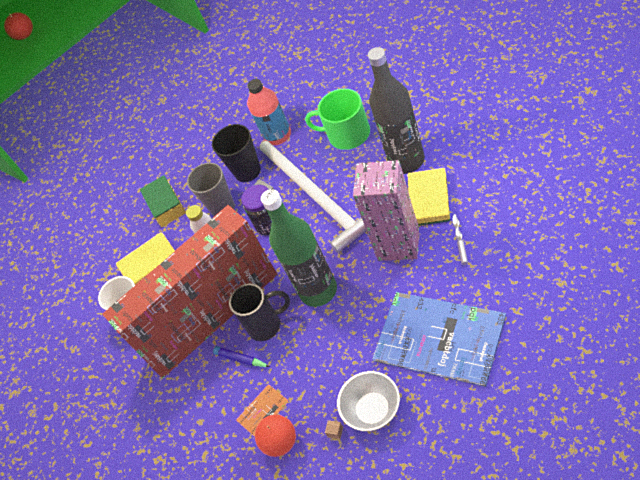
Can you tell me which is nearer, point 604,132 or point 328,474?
point 328,474

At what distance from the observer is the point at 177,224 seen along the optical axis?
183.2cm

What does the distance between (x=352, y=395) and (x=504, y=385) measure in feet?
0.846

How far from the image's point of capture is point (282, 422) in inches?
57.11

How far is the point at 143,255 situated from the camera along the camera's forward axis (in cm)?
176.5

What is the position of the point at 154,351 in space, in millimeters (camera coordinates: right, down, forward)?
(-300, 202, 1568)

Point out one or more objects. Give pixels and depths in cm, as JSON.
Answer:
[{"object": "cup", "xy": [242, 160], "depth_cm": 177.8}]

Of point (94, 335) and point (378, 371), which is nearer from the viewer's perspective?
point (378, 371)

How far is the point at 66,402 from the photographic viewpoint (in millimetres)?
1655

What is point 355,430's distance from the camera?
147.1 centimetres

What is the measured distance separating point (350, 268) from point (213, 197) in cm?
31.8

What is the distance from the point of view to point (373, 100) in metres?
1.603

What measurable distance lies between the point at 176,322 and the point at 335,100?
23.27 inches

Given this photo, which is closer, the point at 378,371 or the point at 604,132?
the point at 378,371

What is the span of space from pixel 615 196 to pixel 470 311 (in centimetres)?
35.2

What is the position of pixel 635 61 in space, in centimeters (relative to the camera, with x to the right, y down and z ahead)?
(64.0, -36.2, 175.4)

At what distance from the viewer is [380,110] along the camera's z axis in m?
1.602

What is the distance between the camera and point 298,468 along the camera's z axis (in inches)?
57.47
